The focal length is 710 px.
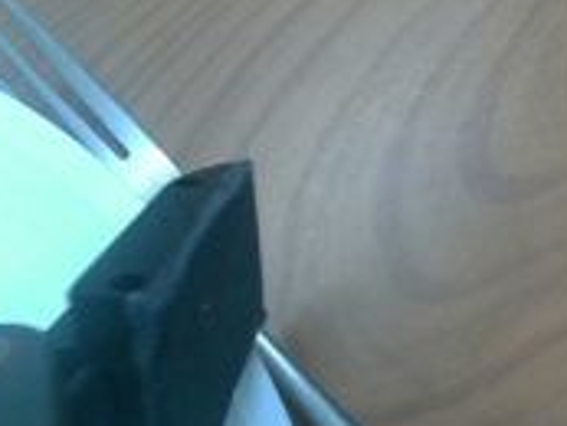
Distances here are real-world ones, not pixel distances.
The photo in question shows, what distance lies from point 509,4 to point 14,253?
117 mm

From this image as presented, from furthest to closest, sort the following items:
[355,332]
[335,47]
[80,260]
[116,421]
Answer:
1. [335,47]
2. [355,332]
3. [80,260]
4. [116,421]

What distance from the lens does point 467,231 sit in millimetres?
145

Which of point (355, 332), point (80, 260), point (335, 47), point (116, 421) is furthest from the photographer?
point (335, 47)

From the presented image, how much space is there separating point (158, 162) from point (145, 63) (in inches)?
0.89

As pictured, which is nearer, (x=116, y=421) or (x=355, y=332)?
(x=116, y=421)

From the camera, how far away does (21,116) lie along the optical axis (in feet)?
0.403

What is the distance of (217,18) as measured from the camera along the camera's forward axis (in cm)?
16.3

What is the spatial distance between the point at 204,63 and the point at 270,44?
0.014 meters

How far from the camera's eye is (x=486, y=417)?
0.430 feet

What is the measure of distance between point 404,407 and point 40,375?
7.6cm

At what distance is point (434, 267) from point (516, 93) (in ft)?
0.150

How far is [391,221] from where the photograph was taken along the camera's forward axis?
0.146m

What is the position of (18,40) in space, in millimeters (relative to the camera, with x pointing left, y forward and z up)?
(51, 160, 34)

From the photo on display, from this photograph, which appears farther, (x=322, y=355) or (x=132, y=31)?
(x=132, y=31)

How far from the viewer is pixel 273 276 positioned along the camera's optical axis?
5.60 inches

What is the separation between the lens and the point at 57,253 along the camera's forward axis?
0.117m

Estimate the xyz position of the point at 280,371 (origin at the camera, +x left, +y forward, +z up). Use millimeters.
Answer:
(0, 134, -30)

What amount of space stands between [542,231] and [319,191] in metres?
0.048

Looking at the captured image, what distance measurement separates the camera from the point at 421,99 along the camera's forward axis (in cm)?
15.5

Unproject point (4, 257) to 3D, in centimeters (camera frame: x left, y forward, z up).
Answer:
(4.1, 11.9, -0.7)

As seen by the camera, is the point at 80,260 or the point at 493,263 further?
the point at 493,263

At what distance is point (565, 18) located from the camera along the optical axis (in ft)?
0.533
